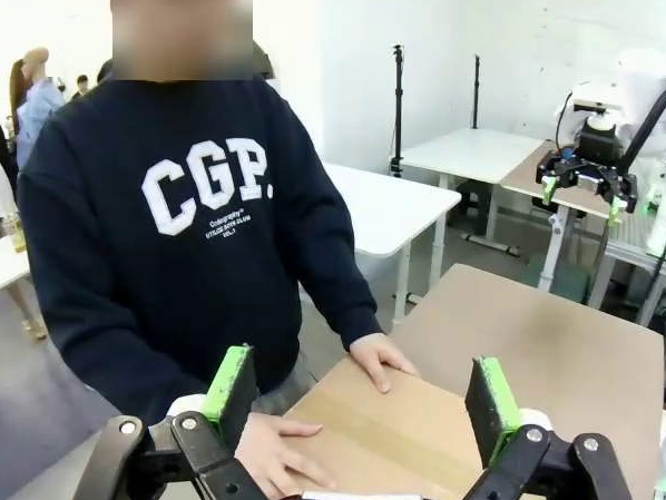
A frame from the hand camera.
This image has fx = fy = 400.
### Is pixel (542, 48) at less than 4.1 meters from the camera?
Yes

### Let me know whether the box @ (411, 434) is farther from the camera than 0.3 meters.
Yes

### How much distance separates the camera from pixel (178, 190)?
0.481 meters

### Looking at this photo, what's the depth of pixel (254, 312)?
0.608 meters

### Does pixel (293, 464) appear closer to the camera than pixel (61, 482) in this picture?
Yes

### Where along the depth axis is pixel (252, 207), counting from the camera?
0.569 meters

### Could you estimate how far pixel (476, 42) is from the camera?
2.742 meters

